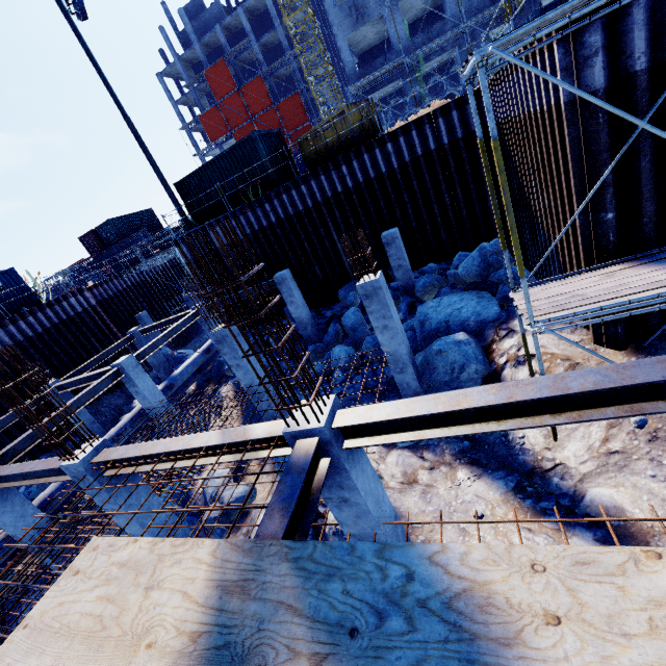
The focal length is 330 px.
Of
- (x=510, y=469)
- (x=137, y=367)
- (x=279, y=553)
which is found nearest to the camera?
(x=279, y=553)

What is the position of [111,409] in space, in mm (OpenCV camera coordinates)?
(-13219, 4572, 19906)

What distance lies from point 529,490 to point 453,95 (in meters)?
27.7

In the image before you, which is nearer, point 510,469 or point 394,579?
point 394,579

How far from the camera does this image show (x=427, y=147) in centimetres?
1298

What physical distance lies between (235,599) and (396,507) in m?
4.74

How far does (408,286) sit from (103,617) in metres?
12.3

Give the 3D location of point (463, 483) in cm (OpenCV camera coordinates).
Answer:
(275, 316, 701)

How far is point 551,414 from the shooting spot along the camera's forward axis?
3412 millimetres

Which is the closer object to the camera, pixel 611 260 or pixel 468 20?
pixel 611 260

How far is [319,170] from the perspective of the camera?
559 inches

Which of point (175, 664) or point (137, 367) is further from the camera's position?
point (137, 367)

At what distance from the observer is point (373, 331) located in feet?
45.6

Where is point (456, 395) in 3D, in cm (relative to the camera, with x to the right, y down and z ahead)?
(137, 70, 369)

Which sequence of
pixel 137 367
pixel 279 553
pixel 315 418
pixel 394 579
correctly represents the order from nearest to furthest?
pixel 394 579
pixel 279 553
pixel 315 418
pixel 137 367

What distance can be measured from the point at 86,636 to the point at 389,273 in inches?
573

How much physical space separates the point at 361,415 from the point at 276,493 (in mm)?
1292

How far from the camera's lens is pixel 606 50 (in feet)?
16.4

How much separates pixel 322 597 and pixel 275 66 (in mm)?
58319

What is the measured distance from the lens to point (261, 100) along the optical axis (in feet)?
154

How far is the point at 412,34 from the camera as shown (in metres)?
29.3

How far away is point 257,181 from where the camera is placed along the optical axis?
16.3 meters

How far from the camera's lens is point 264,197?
50.5 ft
